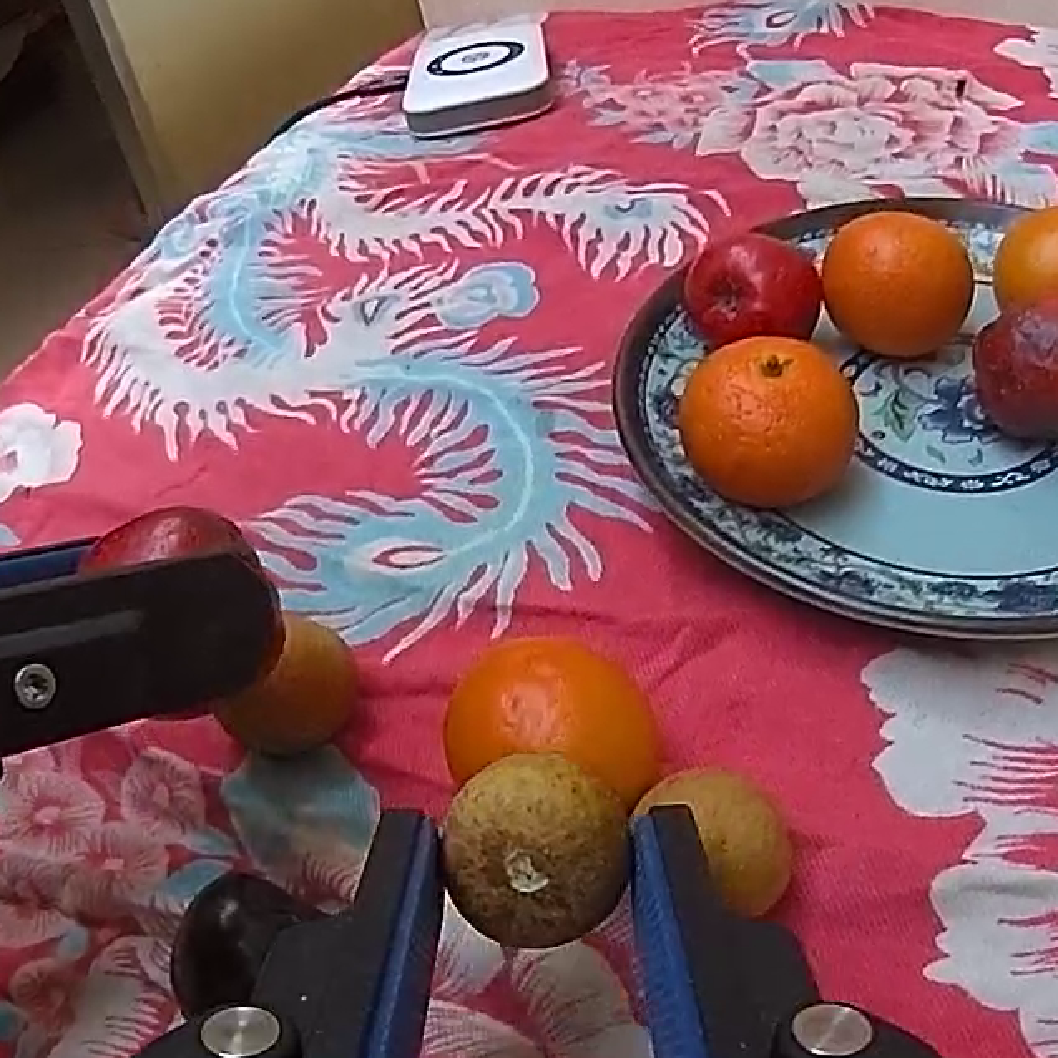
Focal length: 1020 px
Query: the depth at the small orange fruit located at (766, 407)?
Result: 18cm
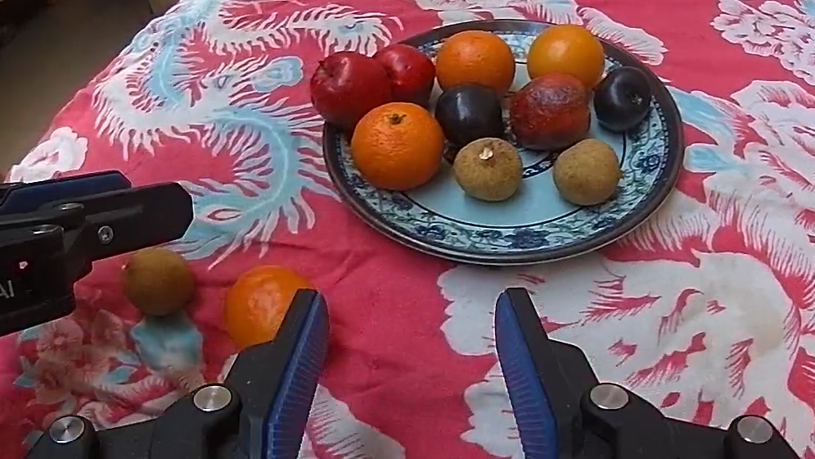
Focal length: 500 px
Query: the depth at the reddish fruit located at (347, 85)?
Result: 19cm
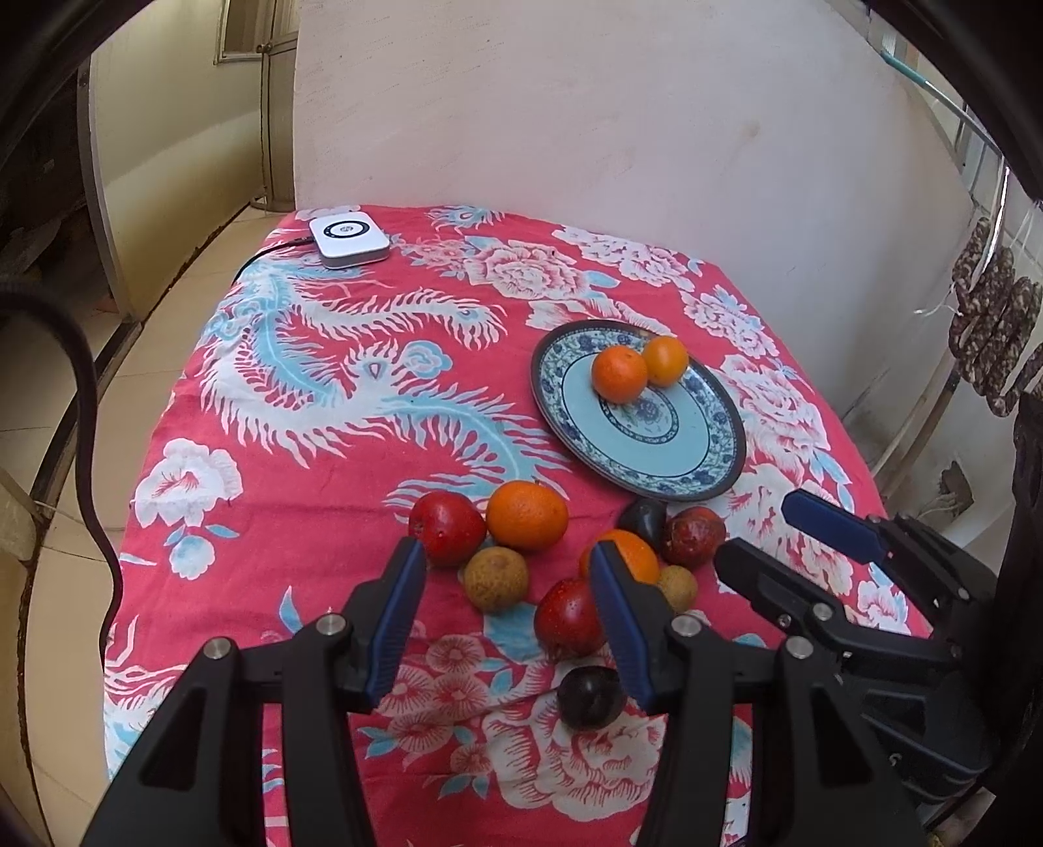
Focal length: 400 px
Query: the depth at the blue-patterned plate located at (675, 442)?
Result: 23cm
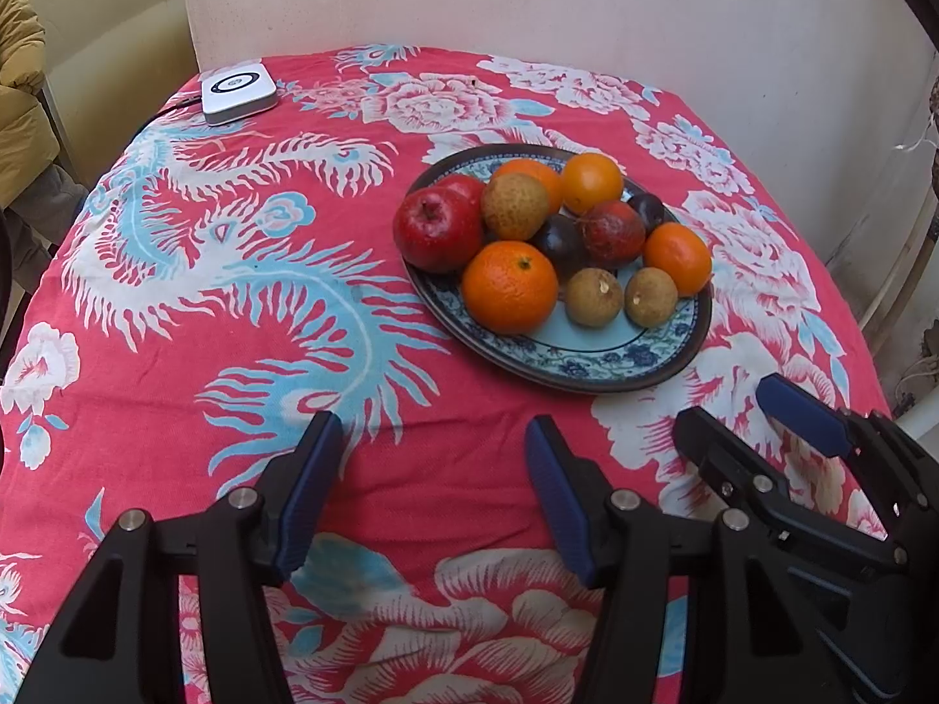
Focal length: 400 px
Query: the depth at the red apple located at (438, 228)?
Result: 13cm
